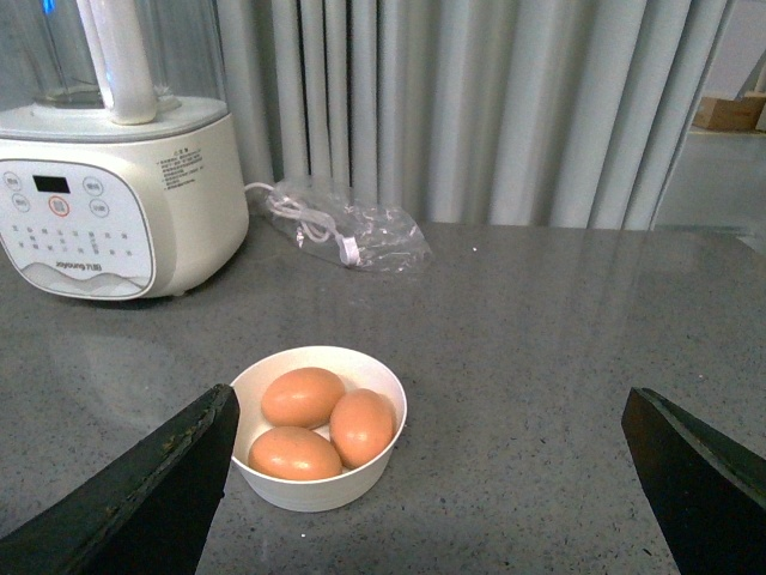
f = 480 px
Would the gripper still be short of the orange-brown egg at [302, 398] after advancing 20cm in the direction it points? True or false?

False.

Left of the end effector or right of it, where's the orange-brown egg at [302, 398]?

Left.

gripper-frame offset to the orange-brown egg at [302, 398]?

Left 6.3cm, down 15.2cm, forward 16.6cm.

